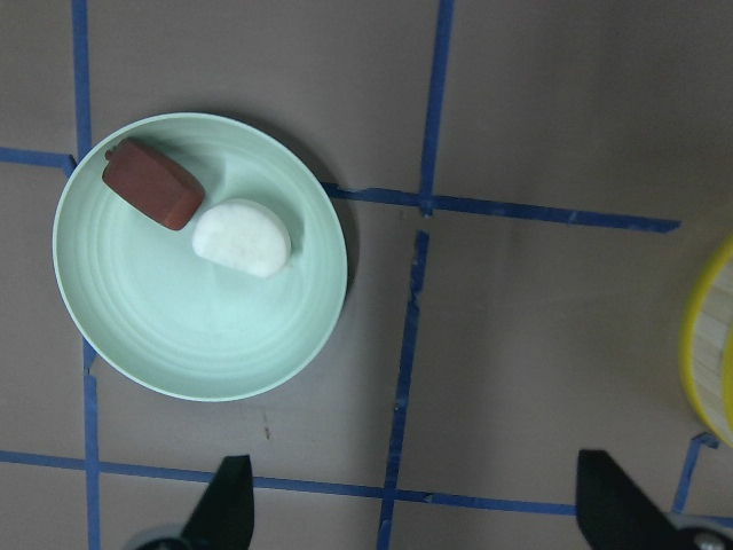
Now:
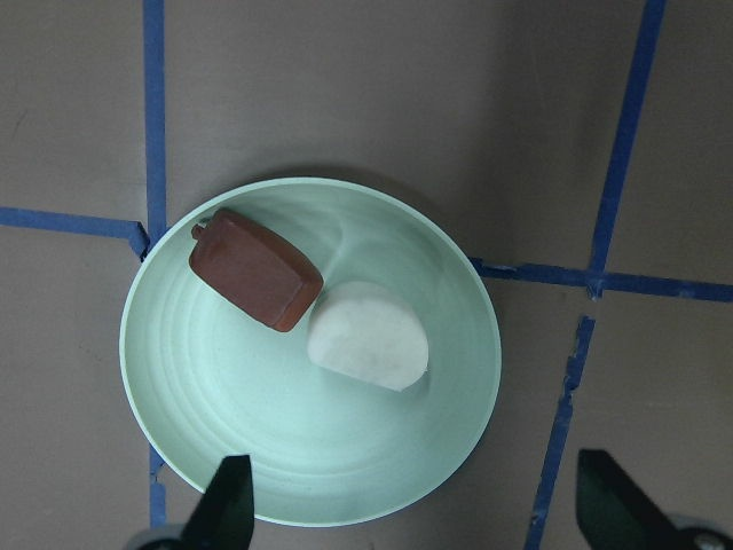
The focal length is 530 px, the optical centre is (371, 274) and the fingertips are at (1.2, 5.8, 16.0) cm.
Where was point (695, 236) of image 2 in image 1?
[499, 165]
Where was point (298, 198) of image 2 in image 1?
[188, 132]
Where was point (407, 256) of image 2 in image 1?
[276, 179]
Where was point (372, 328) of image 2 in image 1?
[240, 226]
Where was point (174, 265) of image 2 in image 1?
[97, 184]
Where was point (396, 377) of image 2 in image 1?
[262, 267]
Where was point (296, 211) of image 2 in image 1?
[188, 143]
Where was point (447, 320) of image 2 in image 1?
[309, 231]
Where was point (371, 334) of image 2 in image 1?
[239, 230]
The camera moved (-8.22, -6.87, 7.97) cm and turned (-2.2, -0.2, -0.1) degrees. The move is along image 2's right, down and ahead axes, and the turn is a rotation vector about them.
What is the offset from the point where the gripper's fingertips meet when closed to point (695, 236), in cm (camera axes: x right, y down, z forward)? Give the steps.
Same point in image 1: (499, 165)
Lens distortion: small
Corrected for the turn = (499, 165) rotated by (2.2, 0.2, 0.1) degrees = (502, 144)
Shift in x = 502 - 695 = -193 px
Pixels from centre = 502 - 371 = 131 px
Depth = (focal length * move right - pixels from centre * move ahead) / shift = (530 * (-8.22) - 131 * 7.97) / (-193) = (-4356.6 - 1044.07) / (-193) = -5400.67 / (-193) = 28.0 cm
Right of the camera = (x - centre x) * depth / focal length = (695 - 371) * 28.0 / 530 = 17.1 cm
Down from the camera = (y - centre y) * depth / focal length = (236 - 274) * 28.0 / 530 = -2.0 cm
From the fingertips = (right, down, depth) - fingertips = (17.1, -2.0, 28.0) - (1.2, 5.8, 16.0) = (15.9, -7.8, 12.0) cm
Between the fingers? no
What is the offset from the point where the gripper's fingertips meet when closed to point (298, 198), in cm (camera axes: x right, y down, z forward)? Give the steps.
Same point in image 1: (188, 132)
Lens distortion: small
Corrected for the turn = (188, 132) rotated by (2.2, 0.2, 0.1) degrees = (188, 110)
Shift in x = 188 - 298 = -110 px
Pixels from centre = 188 - 371 = -183 px
Depth = (focal length * move right - pixels from centre * move ahead) / shift = (530 * (-8.22) - (-183) * 7.97) / (-110) = (-4356.6 - (-1458.51)) / (-110) = -2898.09 / (-110) = 26.3 cm
Right of the camera = (x - centre x) * depth / focal length = (298 - 371) * 26.3 / 530 = -3.6 cm
Down from the camera = (y - centre y) * depth / focal length = (198 - 274) * 26.3 / 530 = -3.8 cm
From the fingertips = (right, down, depth) - fingertips = (-3.6, -3.8, 26.3) - (1.2, 5.8, 16.0) = (-4.8, -9.6, 10.3) cm
Between the fingers? no
